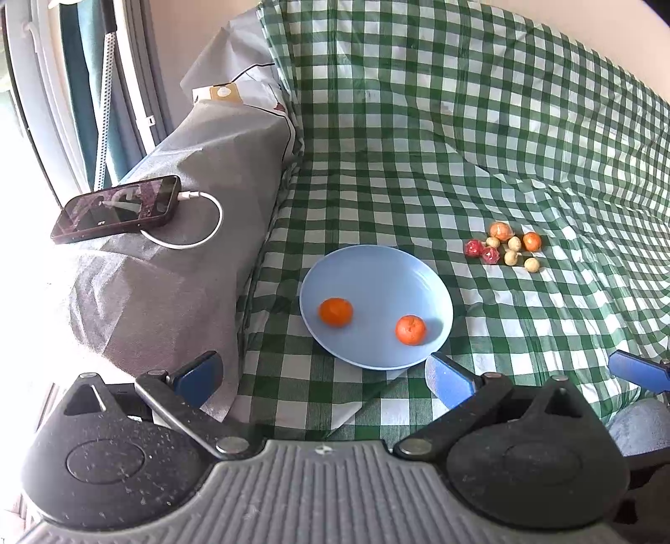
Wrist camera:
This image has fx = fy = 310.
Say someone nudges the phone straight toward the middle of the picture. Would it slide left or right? Right
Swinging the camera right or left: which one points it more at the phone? Left
